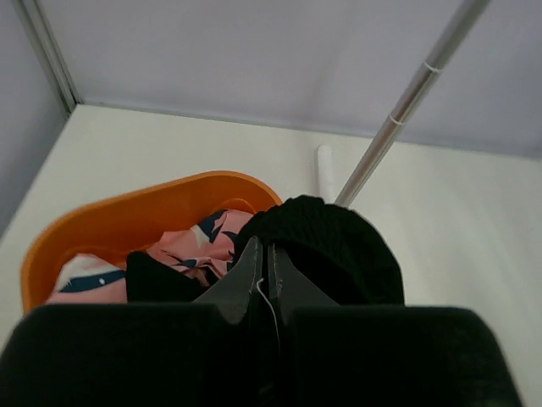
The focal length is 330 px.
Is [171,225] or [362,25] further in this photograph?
[362,25]

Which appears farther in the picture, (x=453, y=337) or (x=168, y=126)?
(x=168, y=126)

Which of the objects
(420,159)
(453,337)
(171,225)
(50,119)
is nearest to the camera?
(453,337)

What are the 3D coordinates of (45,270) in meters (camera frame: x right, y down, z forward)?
(-0.237, 0.067, 0.341)

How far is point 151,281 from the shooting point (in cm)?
32.5

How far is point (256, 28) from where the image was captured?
57.3 centimetres

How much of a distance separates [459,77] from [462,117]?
110 millimetres

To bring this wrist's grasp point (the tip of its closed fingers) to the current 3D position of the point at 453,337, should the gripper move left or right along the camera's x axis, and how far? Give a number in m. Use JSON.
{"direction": "right", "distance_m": 0.020}

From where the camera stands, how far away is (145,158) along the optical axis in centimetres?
63.8

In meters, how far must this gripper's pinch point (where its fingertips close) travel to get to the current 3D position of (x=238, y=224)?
0.267

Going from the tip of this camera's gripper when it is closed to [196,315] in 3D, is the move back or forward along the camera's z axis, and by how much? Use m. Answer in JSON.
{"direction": "back", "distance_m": 0.115}

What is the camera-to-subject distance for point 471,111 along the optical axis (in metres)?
0.713

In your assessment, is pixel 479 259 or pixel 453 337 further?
pixel 479 259

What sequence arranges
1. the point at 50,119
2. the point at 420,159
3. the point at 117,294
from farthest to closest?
the point at 420,159, the point at 50,119, the point at 117,294

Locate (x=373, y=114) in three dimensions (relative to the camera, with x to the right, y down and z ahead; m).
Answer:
(0.221, -0.201, 0.721)

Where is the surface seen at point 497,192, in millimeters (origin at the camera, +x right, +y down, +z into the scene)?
(502, -31, 728)

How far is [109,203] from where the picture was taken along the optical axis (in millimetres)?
363

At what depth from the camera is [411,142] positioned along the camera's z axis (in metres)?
0.783

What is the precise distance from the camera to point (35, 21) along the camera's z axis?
1.817ft

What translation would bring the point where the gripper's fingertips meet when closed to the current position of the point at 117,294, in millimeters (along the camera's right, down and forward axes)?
(-152, 68, 176)

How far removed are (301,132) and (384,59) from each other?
0.226m

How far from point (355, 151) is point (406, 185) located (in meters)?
0.132

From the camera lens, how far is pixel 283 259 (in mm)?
115

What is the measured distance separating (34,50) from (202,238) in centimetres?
49.0

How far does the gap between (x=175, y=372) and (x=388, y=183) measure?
71.2cm

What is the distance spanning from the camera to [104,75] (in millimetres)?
645

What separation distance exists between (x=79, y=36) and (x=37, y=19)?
61mm
